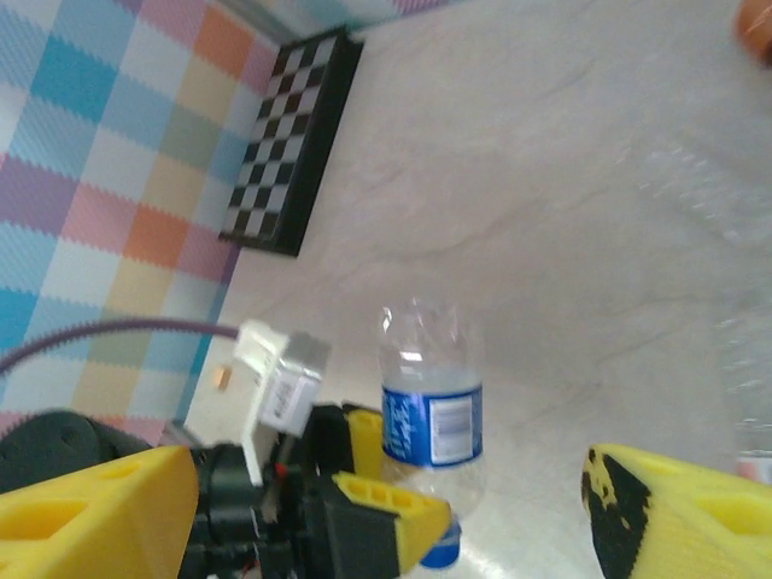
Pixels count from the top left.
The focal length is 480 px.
Question: How much must you move, and which ways, to put your fingers on the cap @ (443, 554) in inches?
Answer: 1.3 right; 7.2 down; 4.3 forward

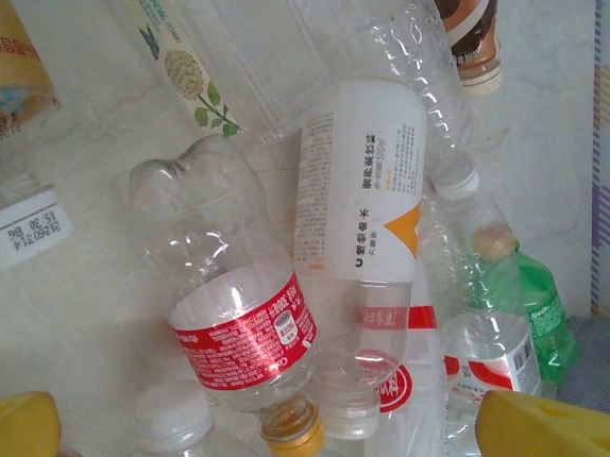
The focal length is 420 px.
Question: How much must you move, and which ways, to put your fingers on the pale printed label @ (150, 18) in inches?
Answer: 1.8 left; 3.4 up; 4.9 forward

